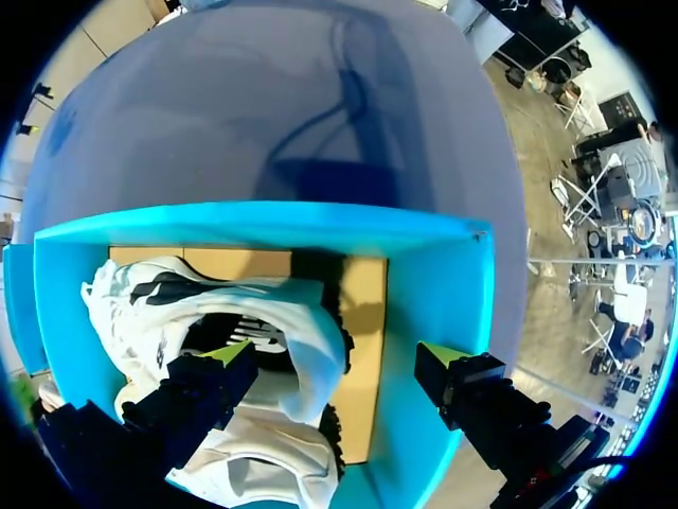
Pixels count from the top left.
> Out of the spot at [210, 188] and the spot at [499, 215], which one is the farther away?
The spot at [499, 215]
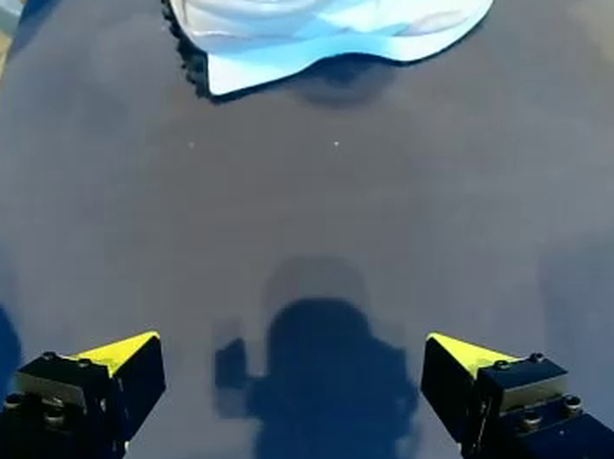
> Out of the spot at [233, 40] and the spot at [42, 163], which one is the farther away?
The spot at [42, 163]
